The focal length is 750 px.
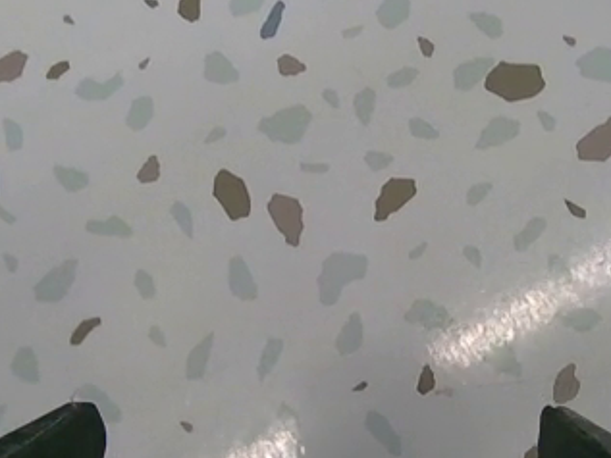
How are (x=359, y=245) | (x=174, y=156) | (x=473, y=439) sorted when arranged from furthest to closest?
(x=174, y=156)
(x=359, y=245)
(x=473, y=439)

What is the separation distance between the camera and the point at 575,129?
27.0cm

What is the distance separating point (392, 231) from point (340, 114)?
4.9 centimetres

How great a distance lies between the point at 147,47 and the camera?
306mm

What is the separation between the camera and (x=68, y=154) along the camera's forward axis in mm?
302

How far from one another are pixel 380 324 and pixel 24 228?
0.470 feet

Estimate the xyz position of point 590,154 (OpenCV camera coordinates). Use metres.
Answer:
(0.103, -0.027, 0.267)

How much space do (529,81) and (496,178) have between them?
0.126 ft

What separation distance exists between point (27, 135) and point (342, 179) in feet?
0.415

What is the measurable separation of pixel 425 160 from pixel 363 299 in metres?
0.056

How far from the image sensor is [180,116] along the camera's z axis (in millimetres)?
298

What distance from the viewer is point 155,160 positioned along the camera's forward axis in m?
0.296

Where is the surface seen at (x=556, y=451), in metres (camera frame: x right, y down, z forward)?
(0.045, 0.040, 0.129)

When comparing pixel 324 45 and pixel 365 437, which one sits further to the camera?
pixel 324 45

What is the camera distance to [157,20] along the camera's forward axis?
30.8cm

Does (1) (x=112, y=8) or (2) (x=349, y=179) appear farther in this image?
(1) (x=112, y=8)

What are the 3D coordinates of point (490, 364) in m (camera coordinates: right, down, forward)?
(0.065, 0.048, 0.257)

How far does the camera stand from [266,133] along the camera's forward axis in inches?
11.42

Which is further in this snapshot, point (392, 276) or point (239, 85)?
point (239, 85)

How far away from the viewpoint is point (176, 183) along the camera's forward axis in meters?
0.292

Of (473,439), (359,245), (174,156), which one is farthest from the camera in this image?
(174,156)

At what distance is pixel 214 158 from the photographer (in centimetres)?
29.2

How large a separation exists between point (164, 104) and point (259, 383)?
11.4cm
